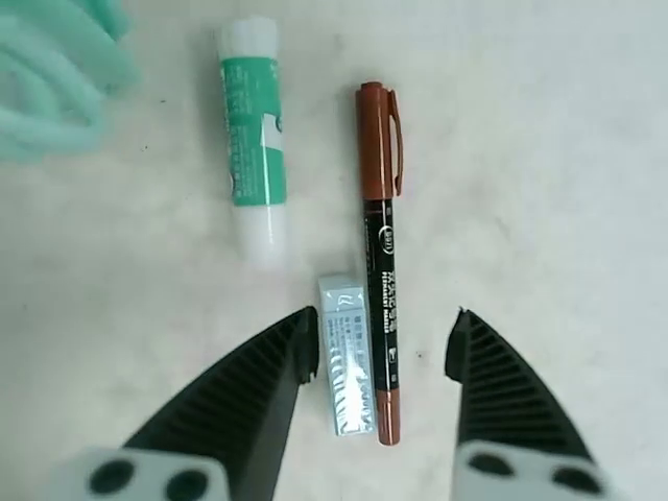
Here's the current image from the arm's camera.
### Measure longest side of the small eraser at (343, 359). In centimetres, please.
6.1 cm.

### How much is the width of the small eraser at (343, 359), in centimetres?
1.6 cm.

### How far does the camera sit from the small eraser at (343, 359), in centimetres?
17.7 cm.

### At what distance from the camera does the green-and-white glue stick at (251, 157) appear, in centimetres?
16.0 cm.

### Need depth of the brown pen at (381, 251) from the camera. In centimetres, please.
17.8 cm.

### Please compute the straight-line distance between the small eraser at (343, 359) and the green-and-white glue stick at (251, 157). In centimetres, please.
8.1 cm.

